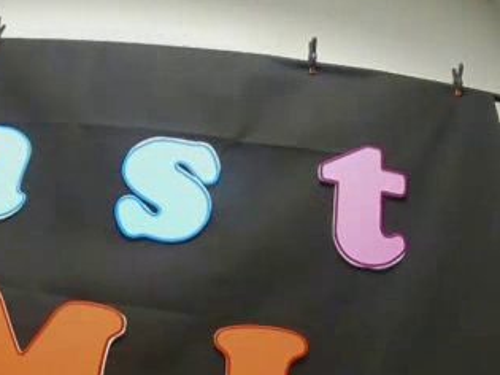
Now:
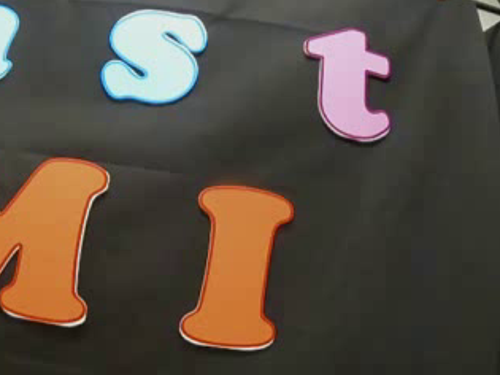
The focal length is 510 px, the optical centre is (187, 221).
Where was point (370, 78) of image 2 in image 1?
[386, 199]
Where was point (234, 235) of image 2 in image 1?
[249, 373]
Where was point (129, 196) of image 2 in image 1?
[146, 337]
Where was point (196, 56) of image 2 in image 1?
[208, 189]
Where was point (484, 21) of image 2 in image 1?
out of view
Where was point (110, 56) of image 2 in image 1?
[123, 190]
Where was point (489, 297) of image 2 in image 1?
out of view
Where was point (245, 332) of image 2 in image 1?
out of view
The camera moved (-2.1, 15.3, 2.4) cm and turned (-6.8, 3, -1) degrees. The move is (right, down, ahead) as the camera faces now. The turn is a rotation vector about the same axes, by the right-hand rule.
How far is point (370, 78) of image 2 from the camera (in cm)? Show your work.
In image 1: (386, 199)
Lens distortion: too large to triangulate
Depth by eye ~ 86.7 cm
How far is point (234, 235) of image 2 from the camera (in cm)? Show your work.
In image 1: (249, 373)
Lens distortion: too large to triangulate
Depth by eye ~ 78.0 cm
